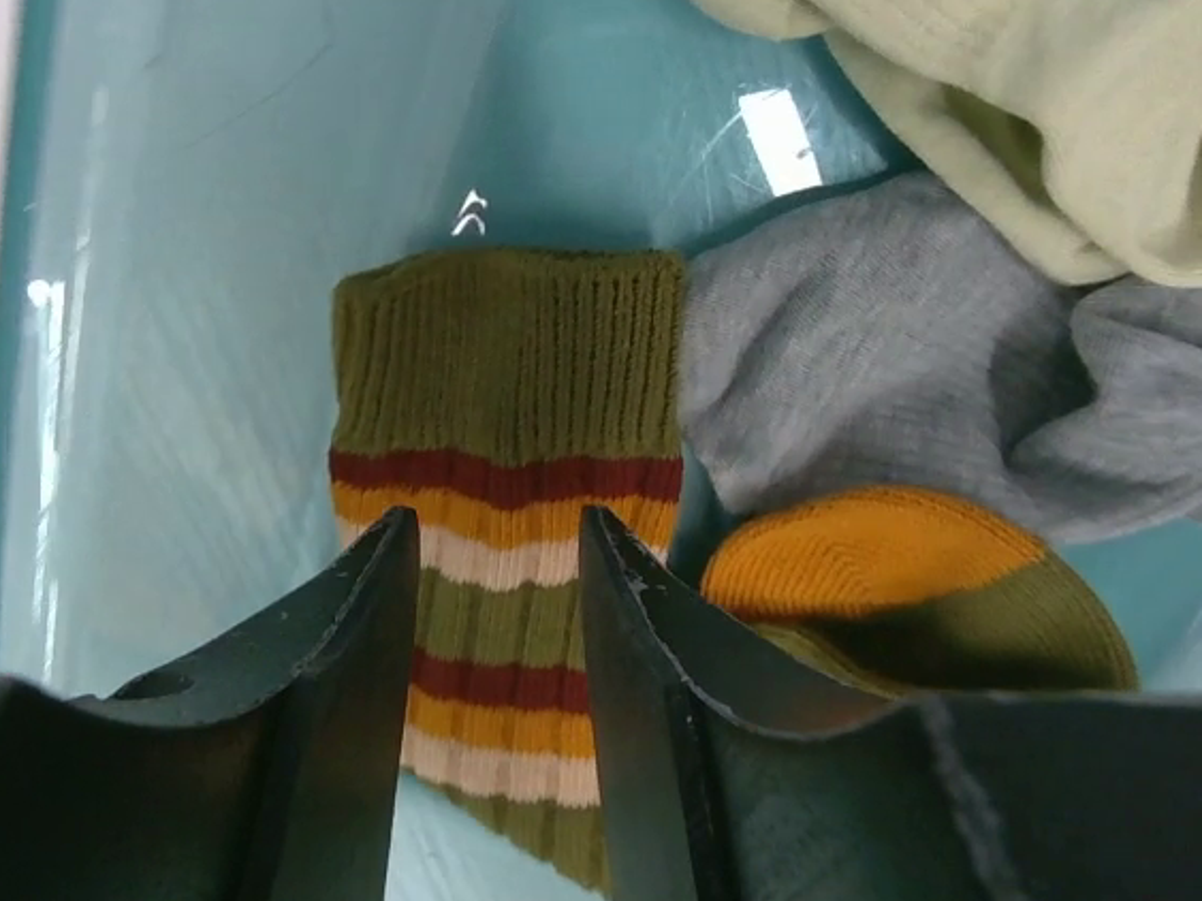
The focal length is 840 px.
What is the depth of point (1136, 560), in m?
0.180
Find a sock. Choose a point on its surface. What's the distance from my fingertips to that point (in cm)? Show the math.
Where the fingertips would meet: at (497, 519), depth: about 14.9 cm
Sock: at (507, 376), depth: about 16.5 cm
Ahead = object depth - fingertip depth = 16.5 - 14.9 = 1.6 cm
Right of the fingertips: about 0.1 cm
Down from the fingertips: about -2.6 cm
Straight-line distance = sqrt(ahead^2 + right^2 + down^2) = sqrt(1.6^2 + 0.1^2 + (-2.6)^2) = 3.1 cm
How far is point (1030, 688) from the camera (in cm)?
14.9
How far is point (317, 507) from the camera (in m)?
0.194
